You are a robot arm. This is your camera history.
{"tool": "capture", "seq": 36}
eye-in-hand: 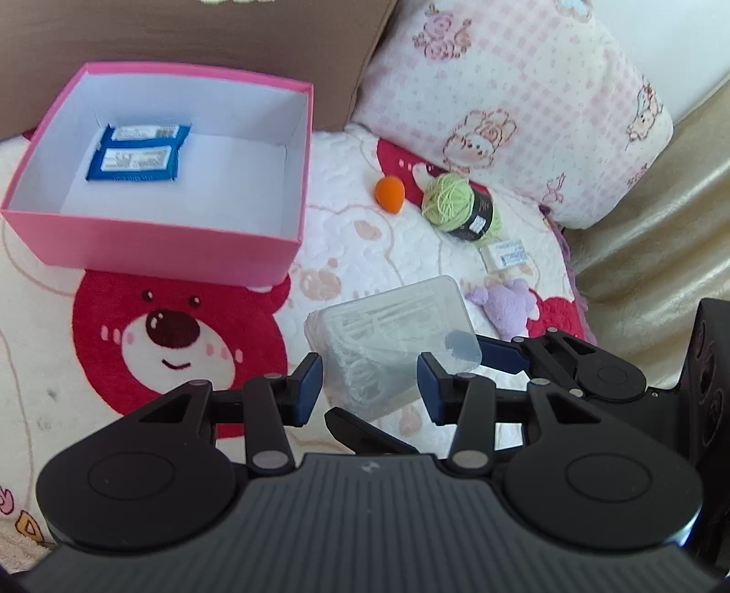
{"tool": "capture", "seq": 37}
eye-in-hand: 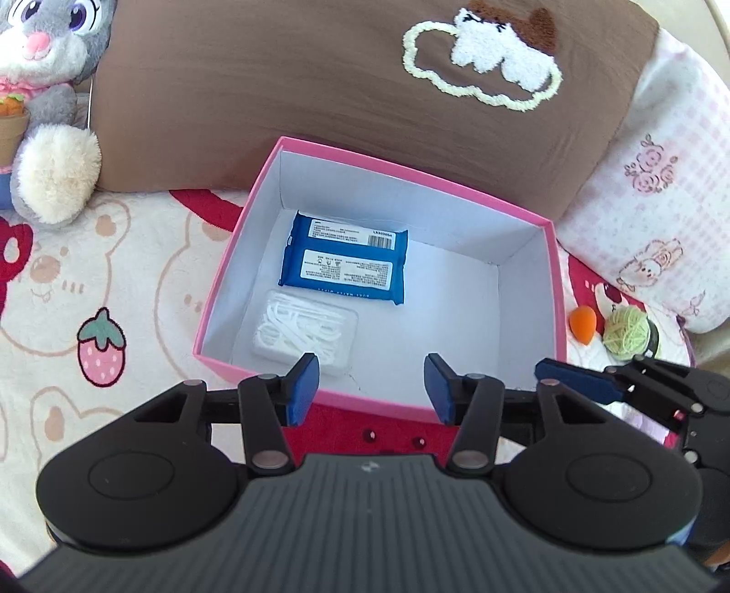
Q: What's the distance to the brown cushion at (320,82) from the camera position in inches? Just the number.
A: 10.6
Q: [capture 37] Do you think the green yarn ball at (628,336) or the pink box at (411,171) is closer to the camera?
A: pink box
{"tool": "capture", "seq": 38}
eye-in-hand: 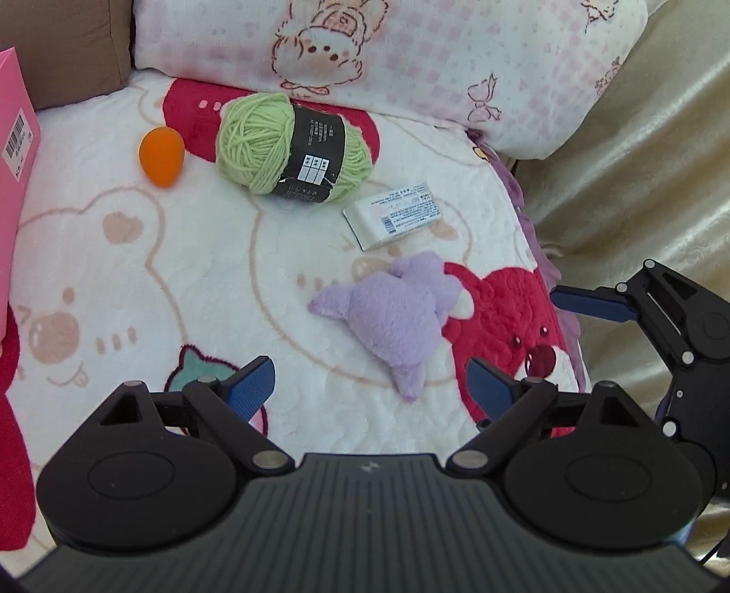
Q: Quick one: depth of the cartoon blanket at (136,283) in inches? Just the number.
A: 7.8
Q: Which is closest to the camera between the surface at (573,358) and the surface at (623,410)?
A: surface at (623,410)
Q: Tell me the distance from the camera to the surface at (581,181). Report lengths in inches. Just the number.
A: 22.8
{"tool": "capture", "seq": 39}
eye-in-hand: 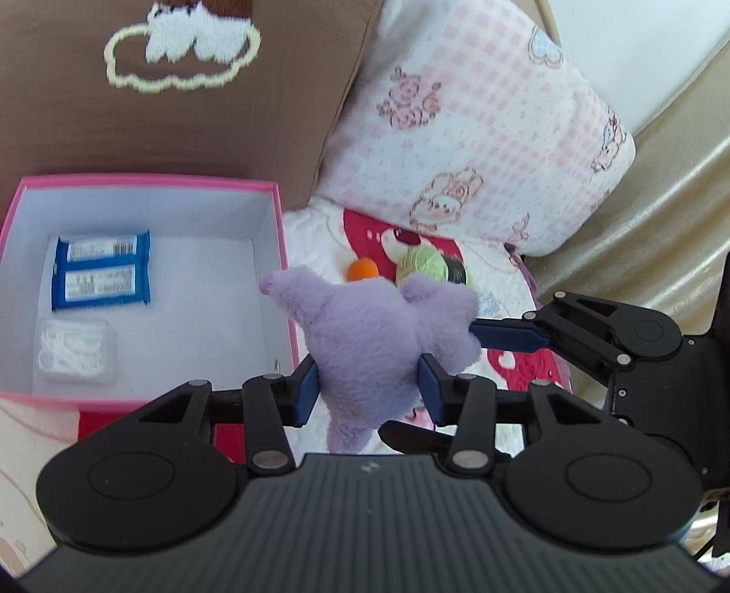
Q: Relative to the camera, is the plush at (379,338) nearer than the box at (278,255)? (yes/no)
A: Yes.
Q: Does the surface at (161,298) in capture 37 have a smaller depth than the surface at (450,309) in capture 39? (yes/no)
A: No.
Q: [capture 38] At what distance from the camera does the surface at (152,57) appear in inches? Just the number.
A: 9.0
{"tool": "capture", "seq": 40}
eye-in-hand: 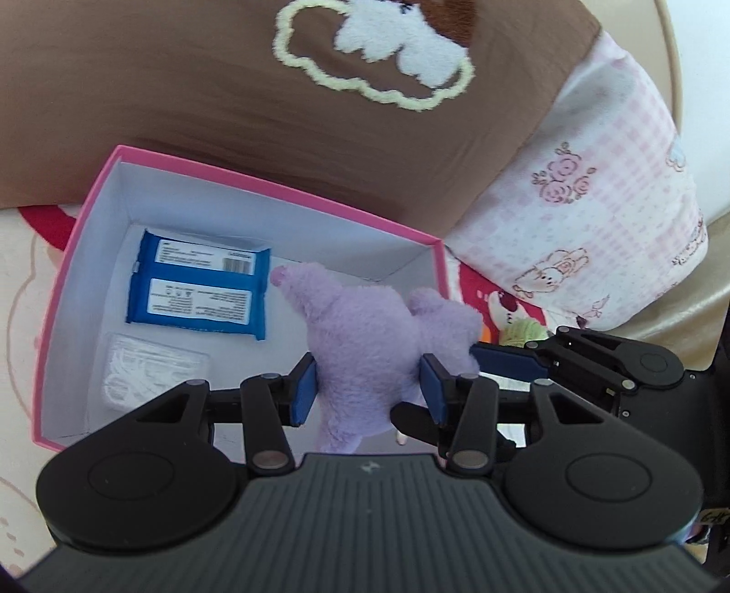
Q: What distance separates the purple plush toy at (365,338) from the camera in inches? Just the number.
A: 5.5
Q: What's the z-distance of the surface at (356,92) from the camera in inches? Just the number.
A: 8.9
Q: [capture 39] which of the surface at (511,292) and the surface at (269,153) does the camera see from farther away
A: surface at (511,292)
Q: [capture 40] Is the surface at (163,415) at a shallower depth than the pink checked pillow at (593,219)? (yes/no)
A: Yes.
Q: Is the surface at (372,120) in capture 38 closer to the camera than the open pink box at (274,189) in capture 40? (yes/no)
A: No.
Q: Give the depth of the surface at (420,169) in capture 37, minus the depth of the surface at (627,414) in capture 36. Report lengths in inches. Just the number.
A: 8.4
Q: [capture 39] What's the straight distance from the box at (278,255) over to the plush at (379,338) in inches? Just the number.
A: 7.7
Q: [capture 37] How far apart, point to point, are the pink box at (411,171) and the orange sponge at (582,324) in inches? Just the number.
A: 12.1
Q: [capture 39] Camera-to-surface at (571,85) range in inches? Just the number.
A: 14.8
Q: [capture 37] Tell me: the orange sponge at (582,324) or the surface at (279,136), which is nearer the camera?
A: surface at (279,136)
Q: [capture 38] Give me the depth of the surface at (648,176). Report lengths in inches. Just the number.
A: 18.9
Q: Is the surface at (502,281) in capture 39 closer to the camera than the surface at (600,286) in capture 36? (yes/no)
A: Yes.
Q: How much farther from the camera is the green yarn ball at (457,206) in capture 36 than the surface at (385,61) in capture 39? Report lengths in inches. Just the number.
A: 3.5
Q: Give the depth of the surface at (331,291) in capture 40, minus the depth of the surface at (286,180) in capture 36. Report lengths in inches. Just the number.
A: -9.0
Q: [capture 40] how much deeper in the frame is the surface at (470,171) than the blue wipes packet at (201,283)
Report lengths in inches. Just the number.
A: 1.6
